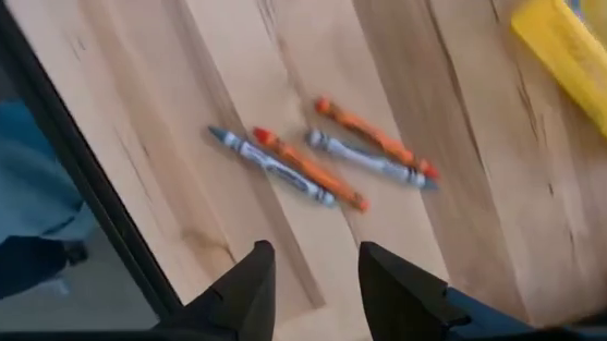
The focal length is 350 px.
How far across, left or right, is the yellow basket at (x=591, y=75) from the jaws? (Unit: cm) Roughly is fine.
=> 14 right
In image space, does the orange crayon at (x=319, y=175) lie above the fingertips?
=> yes
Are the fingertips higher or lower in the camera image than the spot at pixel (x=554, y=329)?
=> higher
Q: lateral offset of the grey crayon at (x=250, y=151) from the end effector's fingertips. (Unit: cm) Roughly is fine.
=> 3 left
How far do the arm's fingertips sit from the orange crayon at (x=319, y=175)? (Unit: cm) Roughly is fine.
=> 12
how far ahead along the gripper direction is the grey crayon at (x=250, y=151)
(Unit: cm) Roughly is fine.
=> 12
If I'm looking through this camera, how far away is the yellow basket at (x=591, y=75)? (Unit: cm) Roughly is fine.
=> 18
